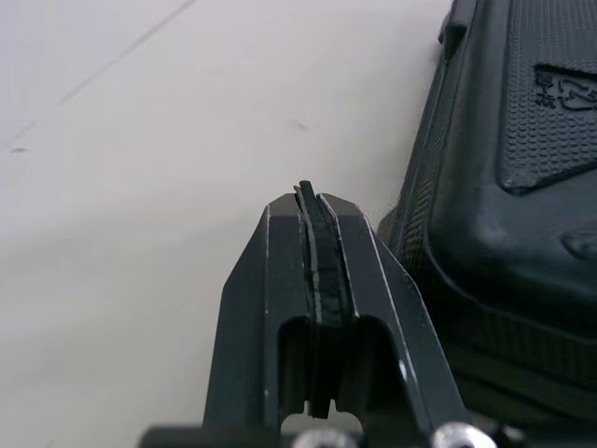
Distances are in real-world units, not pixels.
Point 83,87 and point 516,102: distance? Straight-line distance, point 83,87 to point 516,102: 7.2 inches.
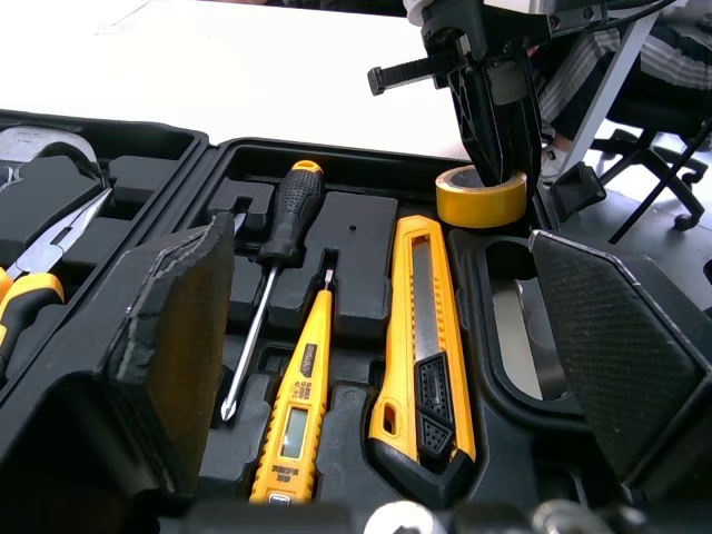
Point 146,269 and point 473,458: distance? Straight-line distance, point 146,269 to point 473,458: 4.6 inches.
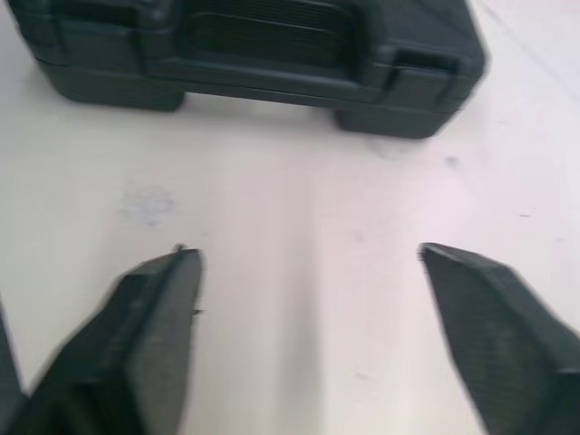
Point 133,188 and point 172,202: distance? Straight-line distance, point 133,188 to point 172,202: 0.7 inches.
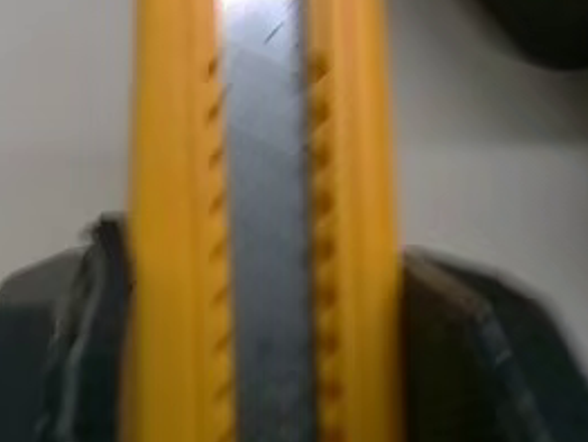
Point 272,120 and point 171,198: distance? Straight-line distance, point 272,120 to point 171,198: 0.6 inches.
